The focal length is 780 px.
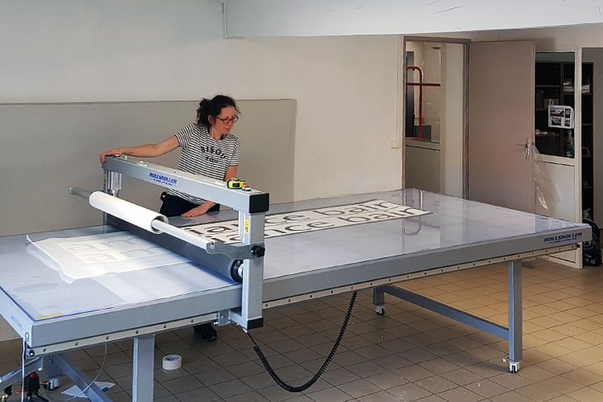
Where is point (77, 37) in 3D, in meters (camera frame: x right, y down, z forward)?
(-1.42, -1.04, 4.95)

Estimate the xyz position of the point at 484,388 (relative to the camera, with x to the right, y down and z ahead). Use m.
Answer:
(0.96, 0.99, 4.11)

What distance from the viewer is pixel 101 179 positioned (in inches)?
200

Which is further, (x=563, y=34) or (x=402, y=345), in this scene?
(x=563, y=34)

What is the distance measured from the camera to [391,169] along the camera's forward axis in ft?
22.1

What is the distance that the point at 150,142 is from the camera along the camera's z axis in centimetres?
524

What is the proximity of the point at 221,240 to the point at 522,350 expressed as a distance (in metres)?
2.04

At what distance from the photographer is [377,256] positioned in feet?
11.6

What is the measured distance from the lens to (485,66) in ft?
23.0

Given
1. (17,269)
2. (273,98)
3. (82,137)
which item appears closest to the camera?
(17,269)

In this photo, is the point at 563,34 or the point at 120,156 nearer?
the point at 120,156

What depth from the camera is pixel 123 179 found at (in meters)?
5.23

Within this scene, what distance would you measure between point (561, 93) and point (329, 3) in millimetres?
3295

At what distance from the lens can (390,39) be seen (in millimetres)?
6523

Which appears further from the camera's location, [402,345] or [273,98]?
[273,98]

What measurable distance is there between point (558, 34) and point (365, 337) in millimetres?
3352

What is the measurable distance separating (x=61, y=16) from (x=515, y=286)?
3188 millimetres

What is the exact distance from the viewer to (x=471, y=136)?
7.25 m

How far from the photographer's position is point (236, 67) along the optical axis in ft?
18.5

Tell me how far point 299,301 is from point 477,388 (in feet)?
4.65

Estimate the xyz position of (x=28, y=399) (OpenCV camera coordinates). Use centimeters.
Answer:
(-135, 98, 385)

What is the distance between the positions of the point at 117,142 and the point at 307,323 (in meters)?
1.74

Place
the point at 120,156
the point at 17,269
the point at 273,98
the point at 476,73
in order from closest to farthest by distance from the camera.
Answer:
the point at 17,269, the point at 120,156, the point at 273,98, the point at 476,73
